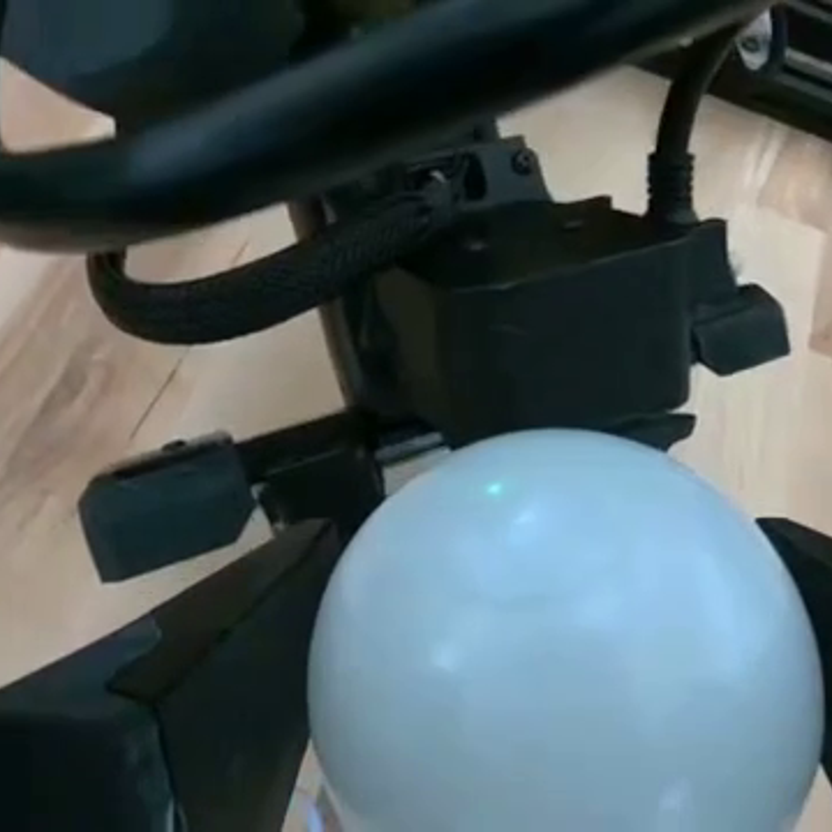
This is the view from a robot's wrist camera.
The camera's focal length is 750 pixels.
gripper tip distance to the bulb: 2.9 centimeters.
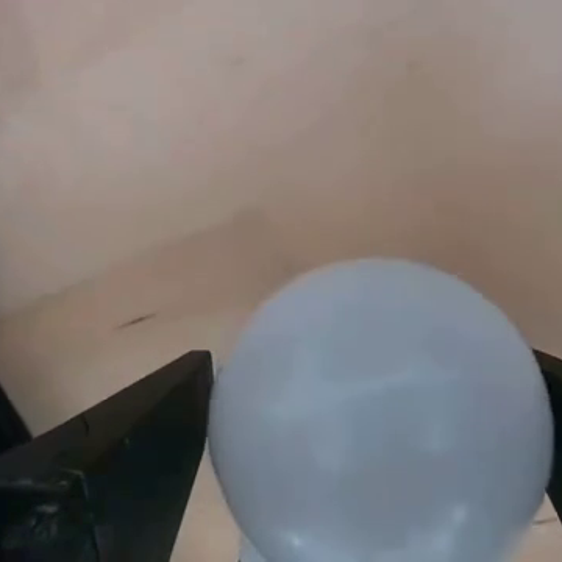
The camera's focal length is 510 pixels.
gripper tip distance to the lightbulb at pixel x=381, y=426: 3.5 centimeters.
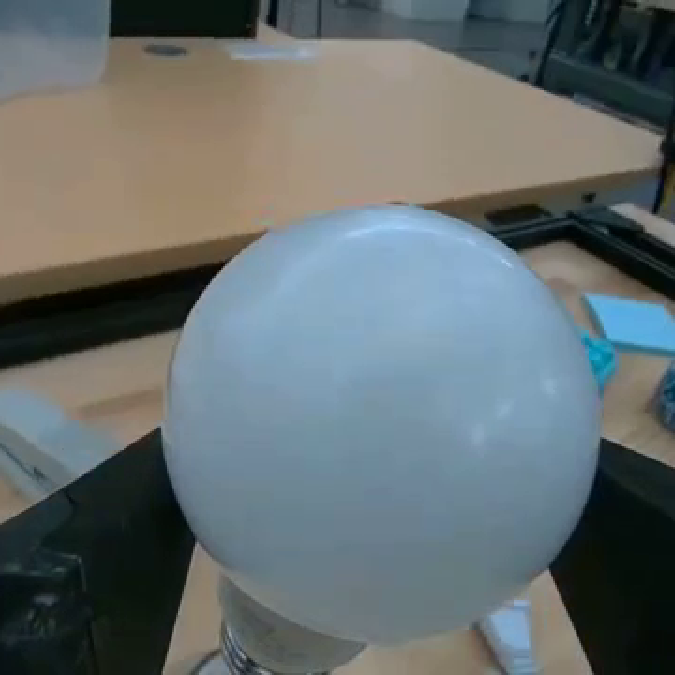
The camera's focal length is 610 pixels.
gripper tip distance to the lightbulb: 4.3 centimeters.
